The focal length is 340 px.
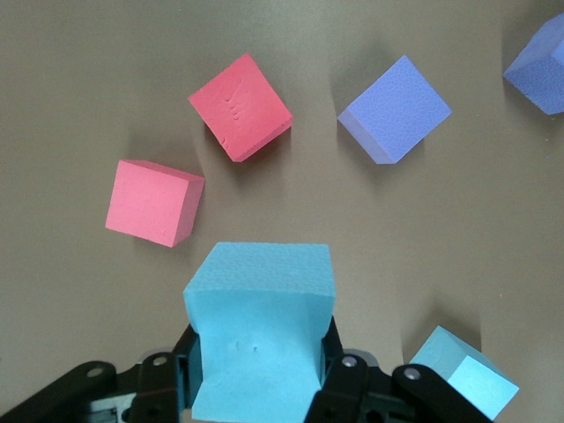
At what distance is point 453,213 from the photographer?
342 millimetres

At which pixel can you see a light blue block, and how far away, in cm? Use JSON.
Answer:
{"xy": [261, 338], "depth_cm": 13.5}

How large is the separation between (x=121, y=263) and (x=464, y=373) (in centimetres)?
34.6

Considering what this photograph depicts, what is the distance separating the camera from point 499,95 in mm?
326

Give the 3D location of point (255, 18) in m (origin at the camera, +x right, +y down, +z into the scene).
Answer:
(-0.028, -0.184, 0.316)

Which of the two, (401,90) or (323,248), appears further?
(401,90)

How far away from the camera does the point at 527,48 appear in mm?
314

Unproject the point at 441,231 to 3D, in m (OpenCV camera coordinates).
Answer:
(0.158, 0.016, 0.345)

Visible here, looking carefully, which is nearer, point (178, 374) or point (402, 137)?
point (178, 374)

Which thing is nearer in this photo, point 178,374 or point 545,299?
point 178,374

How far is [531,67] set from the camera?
289 mm

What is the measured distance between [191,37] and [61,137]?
0.528ft

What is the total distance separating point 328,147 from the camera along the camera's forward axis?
333 mm

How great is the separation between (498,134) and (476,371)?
8.82 inches

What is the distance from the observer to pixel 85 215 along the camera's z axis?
1.127 feet

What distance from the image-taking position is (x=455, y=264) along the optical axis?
1.149 feet

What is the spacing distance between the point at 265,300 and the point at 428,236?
0.263 m

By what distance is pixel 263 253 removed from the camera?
0.166 m
